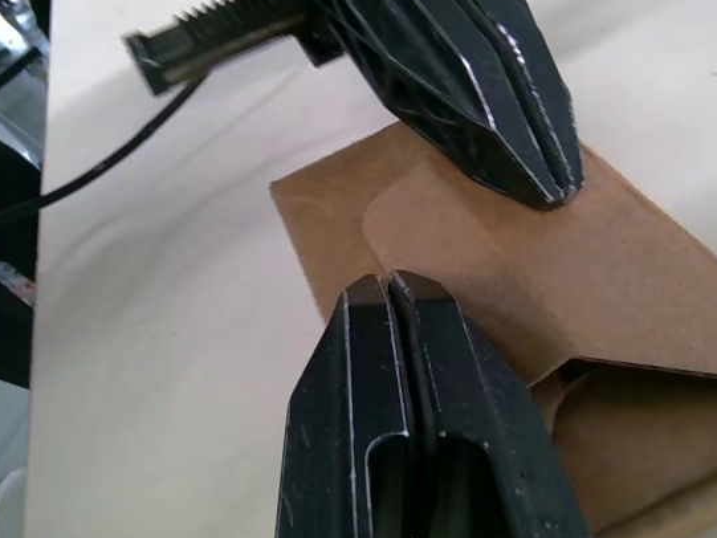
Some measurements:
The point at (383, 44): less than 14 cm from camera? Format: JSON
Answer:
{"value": true}
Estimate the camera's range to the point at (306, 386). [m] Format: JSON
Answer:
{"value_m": 0.067}
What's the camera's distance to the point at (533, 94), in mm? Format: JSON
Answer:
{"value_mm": 97}
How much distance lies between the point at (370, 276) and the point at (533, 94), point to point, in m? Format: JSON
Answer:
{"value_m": 0.046}
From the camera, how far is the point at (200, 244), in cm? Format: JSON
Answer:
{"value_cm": 21.5}
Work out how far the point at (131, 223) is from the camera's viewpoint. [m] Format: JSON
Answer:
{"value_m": 0.235}
